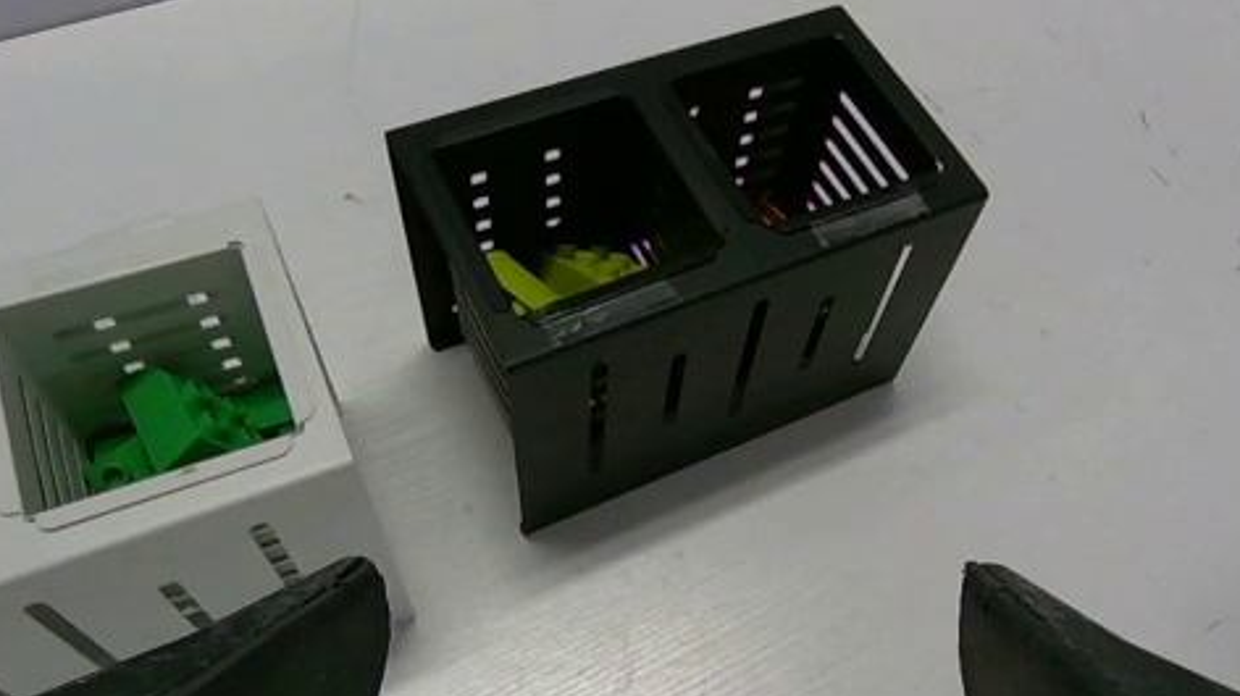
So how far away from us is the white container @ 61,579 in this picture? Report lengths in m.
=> 0.281 meters
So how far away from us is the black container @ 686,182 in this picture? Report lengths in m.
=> 0.358 meters
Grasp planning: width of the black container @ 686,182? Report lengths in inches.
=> 6.3 inches
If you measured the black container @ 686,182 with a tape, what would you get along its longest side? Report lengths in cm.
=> 23.5 centimeters
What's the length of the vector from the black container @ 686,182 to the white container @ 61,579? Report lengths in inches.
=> 9.0 inches
